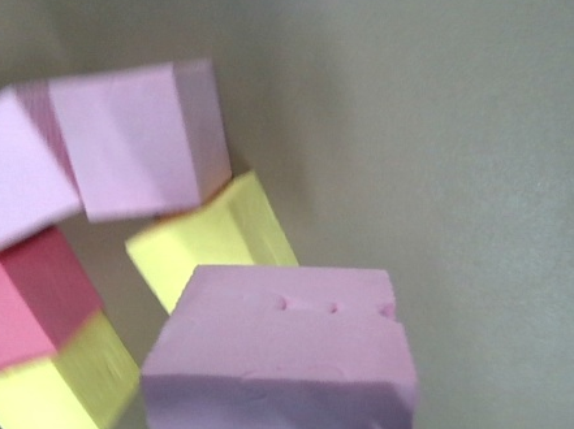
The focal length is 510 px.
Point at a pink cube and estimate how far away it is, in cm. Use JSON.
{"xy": [141, 129], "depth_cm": 22.5}
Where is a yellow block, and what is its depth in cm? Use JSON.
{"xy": [233, 230], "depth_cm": 24.0}
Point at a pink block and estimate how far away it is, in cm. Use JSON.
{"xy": [20, 306], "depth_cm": 27.2}
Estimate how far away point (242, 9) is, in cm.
25.4
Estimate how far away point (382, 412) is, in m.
0.12
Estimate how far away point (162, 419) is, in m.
0.12
